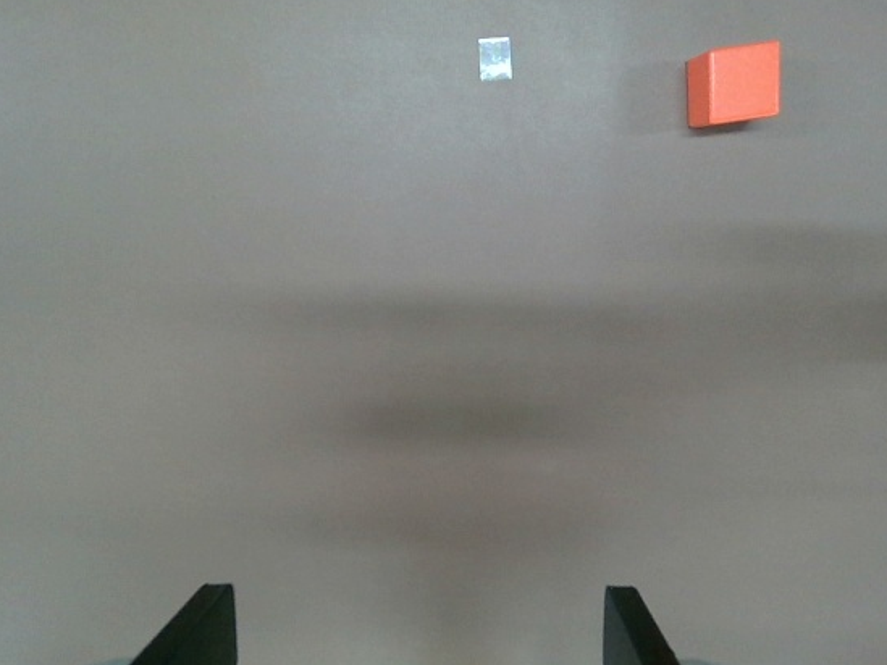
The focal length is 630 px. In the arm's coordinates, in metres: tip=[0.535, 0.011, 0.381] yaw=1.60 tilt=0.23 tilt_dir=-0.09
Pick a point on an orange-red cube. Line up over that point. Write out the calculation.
Orange-red cube: at (734, 81)
Where the gripper would land: (460, 292)
Offset right in the picture ~ 0.200 m
Offset up in the picture ~ 0.159 m
Picture right, in the arm's axes = (cos(yaw), sin(yaw)) = (cos(1.60), sin(1.60)) = (-0.029, 1.000)
Picture up, in the arm's axes = (-sin(yaw), cos(yaw)) = (-1.000, -0.029)
Move = offset right * picture right + offset up * picture up = 0.200 * (-0.029, 1.000) + 0.159 * (-1.000, -0.029) = (-0.165, 0.195) m
Target = tip + move = (0.535, 0.011) + (-0.165, 0.195) = (0.370, 0.206) m
Length of the move = sqrt((-0.165)**2 + 0.195**2) = 0.255 m
Lined up before moving (within 0.02 m)? 0.255 >= 0.02, so no
